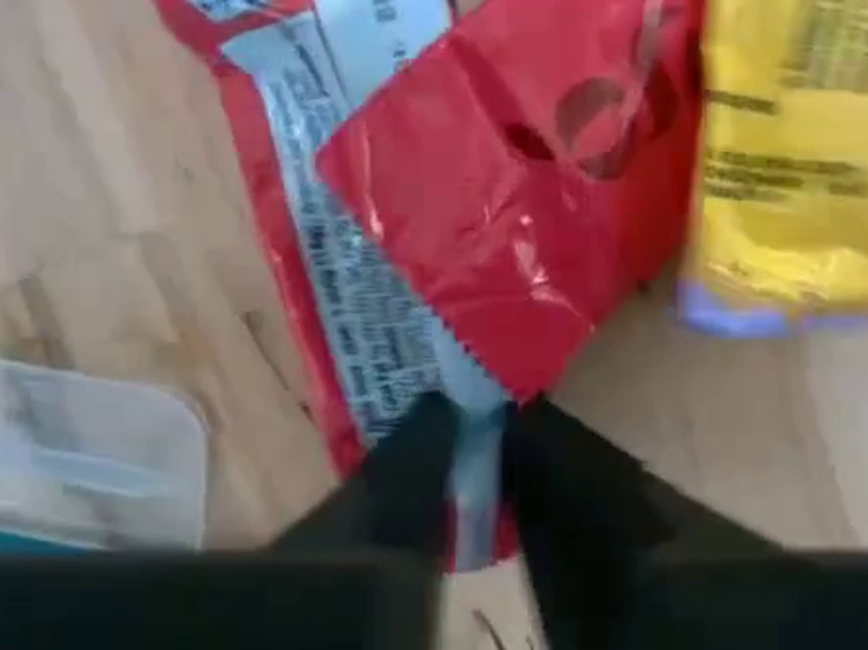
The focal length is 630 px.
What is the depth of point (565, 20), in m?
0.076
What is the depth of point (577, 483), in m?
0.072
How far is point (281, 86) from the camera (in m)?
0.088
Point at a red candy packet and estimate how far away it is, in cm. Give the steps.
Location: (508, 162)
Endpoints: (411, 285), (700, 27)
Size in pixels = √((700 - 411)² + (285 - 27)²) = 387 px
Physical size ≈ 4.7 cm
Distance = focal length × physical size / size in pixels = 630 × 4.7 / 387 = 7.7 cm
